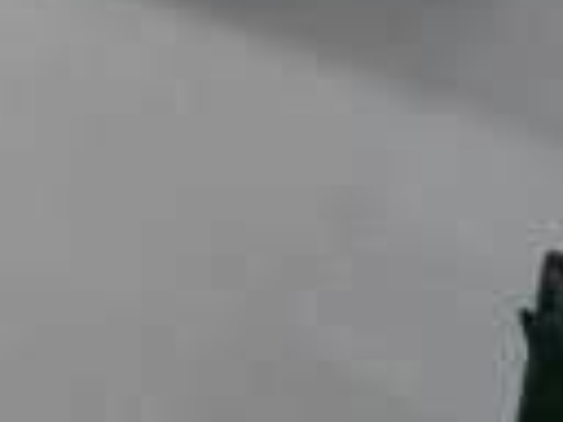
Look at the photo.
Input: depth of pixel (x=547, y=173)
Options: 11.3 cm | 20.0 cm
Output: 20.0 cm
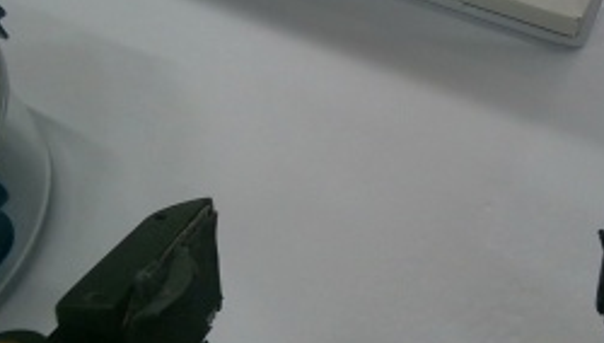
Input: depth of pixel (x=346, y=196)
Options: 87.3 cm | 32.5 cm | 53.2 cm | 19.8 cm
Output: 19.8 cm
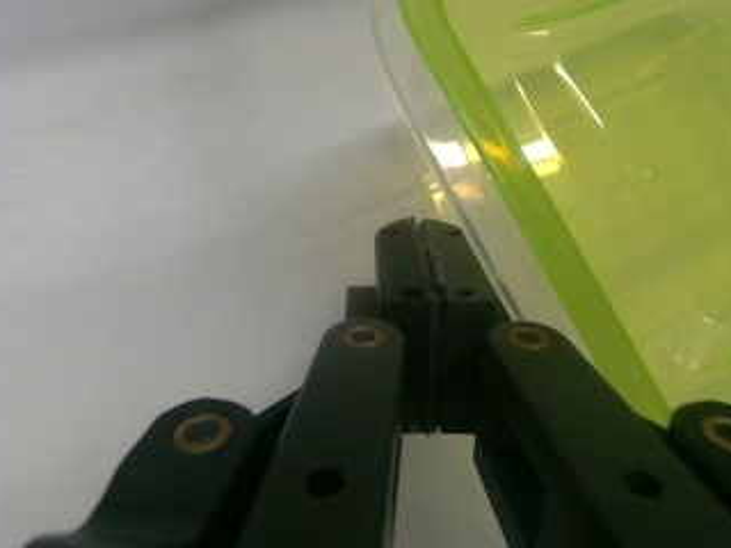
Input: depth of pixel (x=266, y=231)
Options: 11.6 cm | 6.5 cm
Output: 11.6 cm
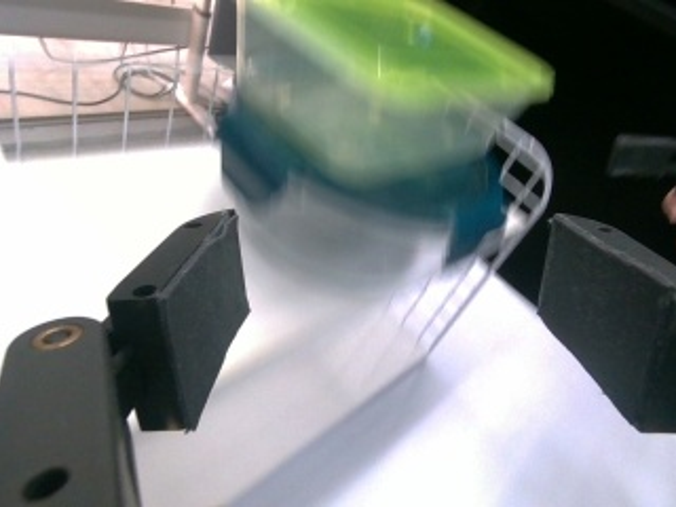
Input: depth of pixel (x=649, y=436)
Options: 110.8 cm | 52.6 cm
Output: 52.6 cm
